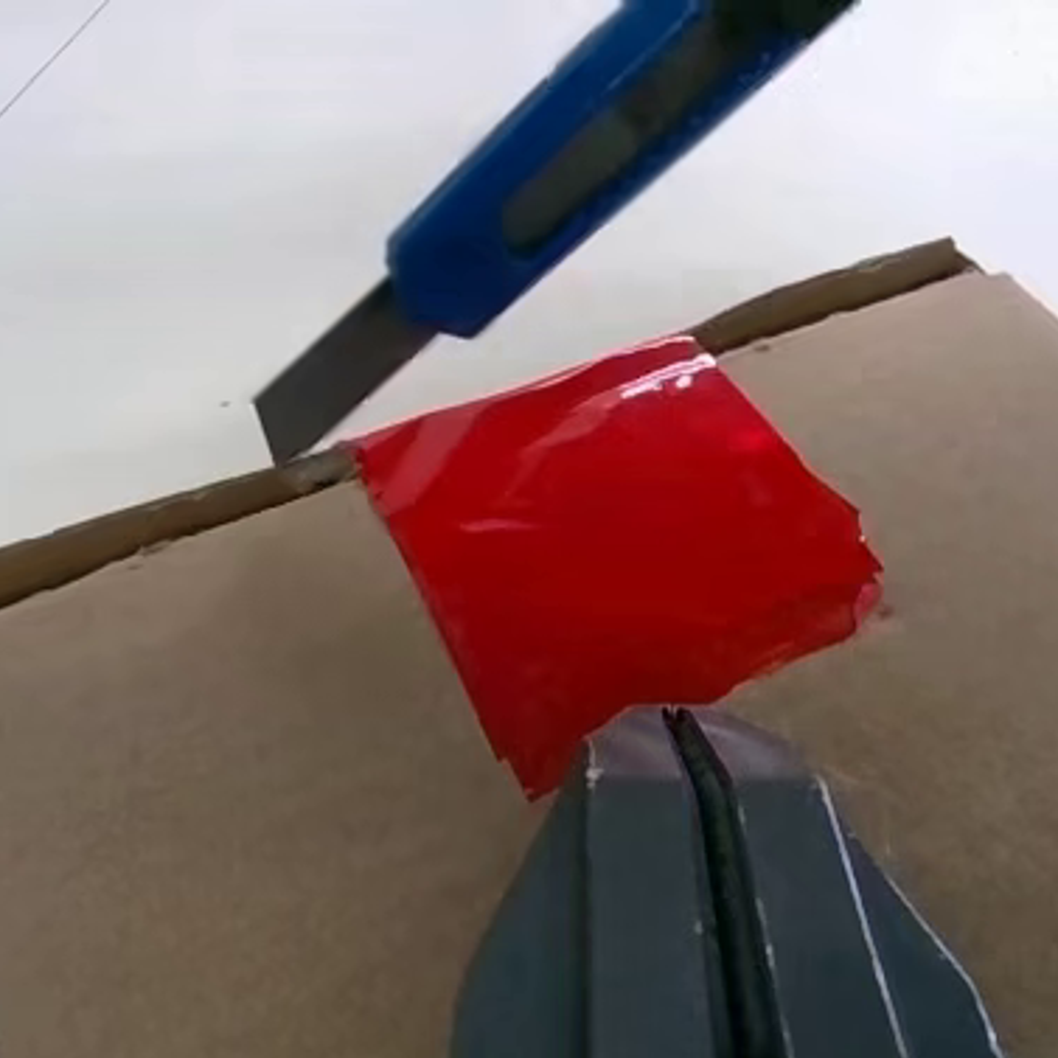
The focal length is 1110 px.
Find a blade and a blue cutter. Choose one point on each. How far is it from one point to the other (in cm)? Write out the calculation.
Blade: at (397, 338), depth ~ 12.3 cm
Blue cutter: at (663, 68), depth ~ 9.8 cm
Gap in the image plane ~ 3.3 cm
Depth gap = 12.3 - 9.8 = 2.5 cm
Straight-line distance = sqrt(gap in the image plane**2 + depth gap**2) = sqrt(3.3**2 + 2.5**2) = 4.1 cm
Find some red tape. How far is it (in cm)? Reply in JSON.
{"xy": [621, 545], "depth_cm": 12.1}
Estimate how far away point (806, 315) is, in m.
0.158
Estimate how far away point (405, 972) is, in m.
0.094
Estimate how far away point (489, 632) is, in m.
0.115
